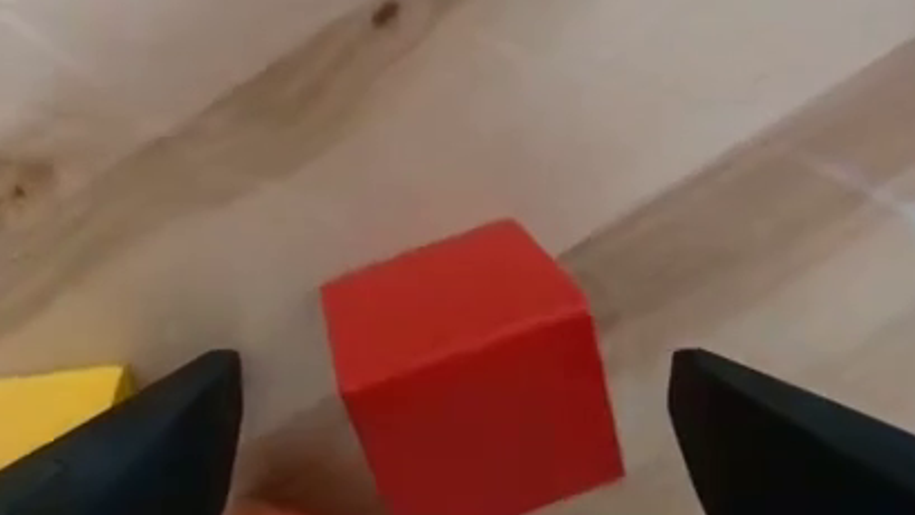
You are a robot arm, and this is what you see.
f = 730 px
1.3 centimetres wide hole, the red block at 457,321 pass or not No.
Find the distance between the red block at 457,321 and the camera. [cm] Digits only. 8.6
